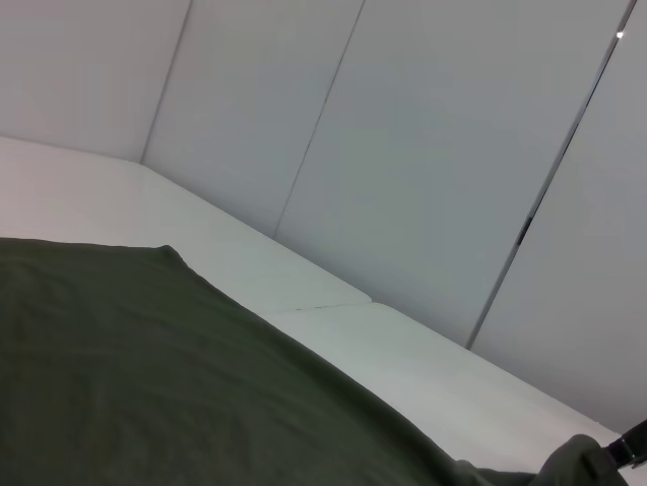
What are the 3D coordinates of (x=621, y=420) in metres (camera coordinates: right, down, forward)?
(0.390, 0.233, 0.823)

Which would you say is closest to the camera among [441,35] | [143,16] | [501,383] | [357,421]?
[357,421]

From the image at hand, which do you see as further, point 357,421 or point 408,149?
point 408,149

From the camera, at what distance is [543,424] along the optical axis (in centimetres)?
70.7

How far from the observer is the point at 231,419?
444 millimetres

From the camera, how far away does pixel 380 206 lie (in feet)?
3.248

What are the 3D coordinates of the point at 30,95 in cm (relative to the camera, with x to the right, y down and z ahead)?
(-46.2, -23.4, 98.5)

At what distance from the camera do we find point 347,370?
627 millimetres

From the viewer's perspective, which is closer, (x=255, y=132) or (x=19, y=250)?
(x=19, y=250)

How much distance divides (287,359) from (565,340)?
0.455m

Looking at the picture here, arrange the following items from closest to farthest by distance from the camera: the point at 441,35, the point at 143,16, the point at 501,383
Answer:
the point at 501,383
the point at 441,35
the point at 143,16

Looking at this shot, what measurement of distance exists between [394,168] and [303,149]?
0.174m

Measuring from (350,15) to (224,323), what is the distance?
0.621 meters

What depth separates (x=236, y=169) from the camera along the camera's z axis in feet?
3.692

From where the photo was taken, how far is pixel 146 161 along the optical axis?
1.215 metres

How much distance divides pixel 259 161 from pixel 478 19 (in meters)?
0.428

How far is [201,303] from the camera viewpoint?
0.633 meters

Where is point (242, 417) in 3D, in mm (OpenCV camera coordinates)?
(-59, 128, 453)

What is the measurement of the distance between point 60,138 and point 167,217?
0.295 m

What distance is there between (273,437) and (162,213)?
55.8 cm

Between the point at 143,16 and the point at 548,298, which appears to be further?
the point at 143,16

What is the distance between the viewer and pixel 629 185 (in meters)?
0.815

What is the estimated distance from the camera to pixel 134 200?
92.8cm
